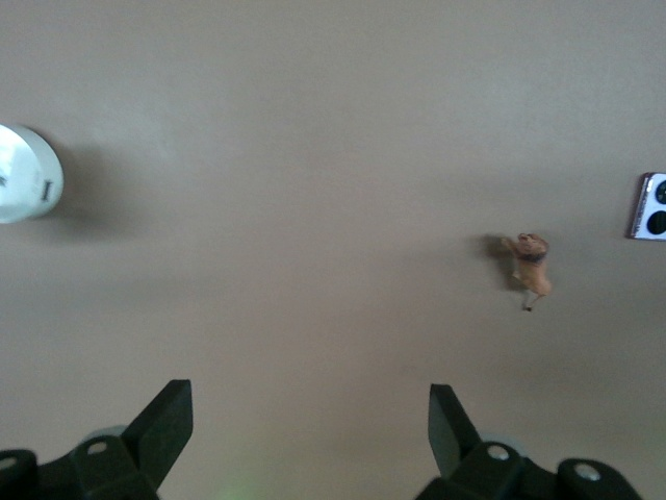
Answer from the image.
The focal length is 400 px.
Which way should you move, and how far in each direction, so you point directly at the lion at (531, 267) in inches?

9.8 right; 0.7 up

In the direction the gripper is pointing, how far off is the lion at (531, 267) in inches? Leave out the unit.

13.0

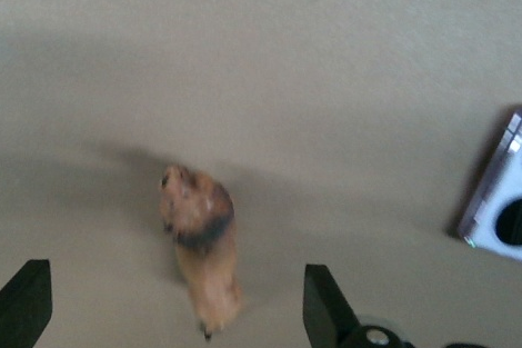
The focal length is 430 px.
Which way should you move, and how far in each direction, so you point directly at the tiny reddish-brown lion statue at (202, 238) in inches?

0.4 right; 0.5 up

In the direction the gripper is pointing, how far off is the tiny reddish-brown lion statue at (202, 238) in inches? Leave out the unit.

0.9

